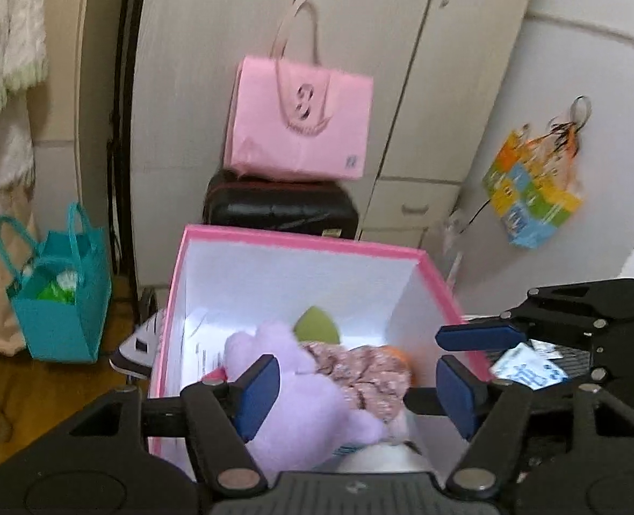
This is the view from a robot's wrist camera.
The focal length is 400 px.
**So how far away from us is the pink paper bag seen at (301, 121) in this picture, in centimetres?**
It's 86.9 centimetres away.

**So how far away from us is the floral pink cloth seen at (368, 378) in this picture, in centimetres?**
It's 29.0 centimetres away.

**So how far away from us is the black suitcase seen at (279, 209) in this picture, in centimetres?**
It's 88.2 centimetres away.

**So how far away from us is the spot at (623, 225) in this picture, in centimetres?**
It's 72.4 centimetres away.

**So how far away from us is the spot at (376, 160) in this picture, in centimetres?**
It's 113.8 centimetres away.

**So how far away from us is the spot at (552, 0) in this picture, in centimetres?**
It's 87.6 centimetres away.

